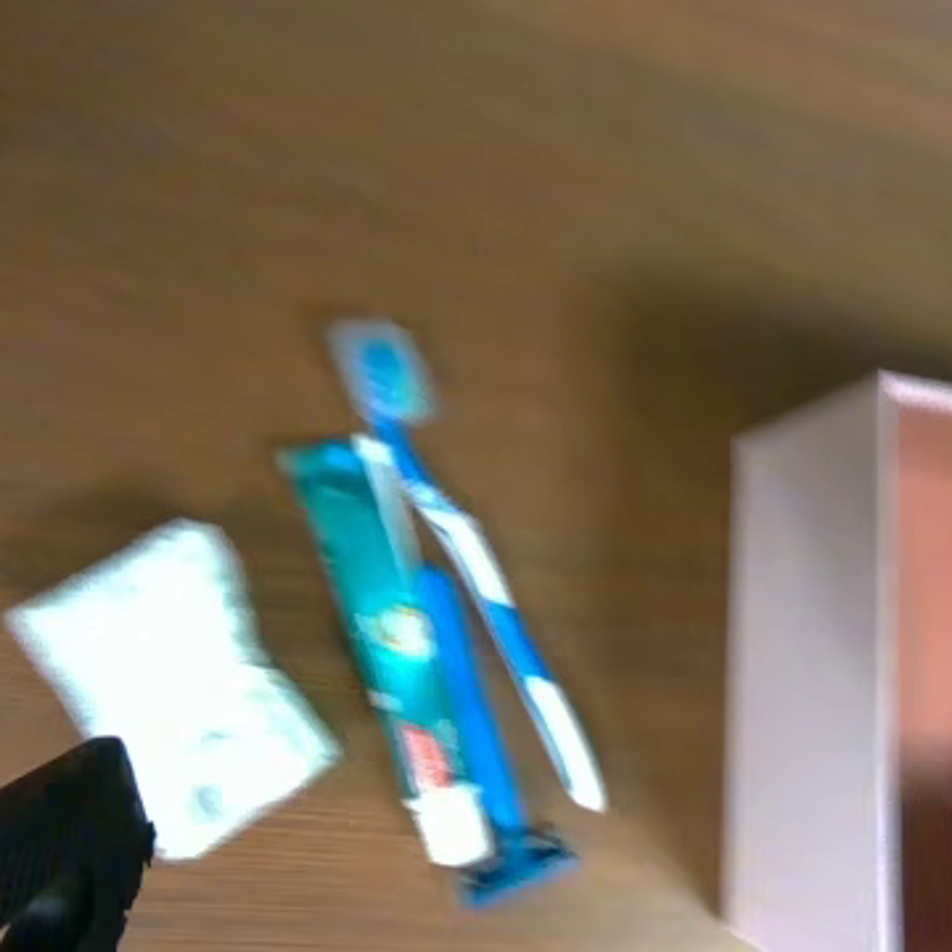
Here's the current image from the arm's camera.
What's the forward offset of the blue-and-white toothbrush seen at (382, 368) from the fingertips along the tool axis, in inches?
Approximately 8.9in.
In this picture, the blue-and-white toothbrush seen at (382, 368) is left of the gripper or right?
Left.
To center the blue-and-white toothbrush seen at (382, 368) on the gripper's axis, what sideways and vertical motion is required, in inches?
Left: 2.6in and down: 1.1in.
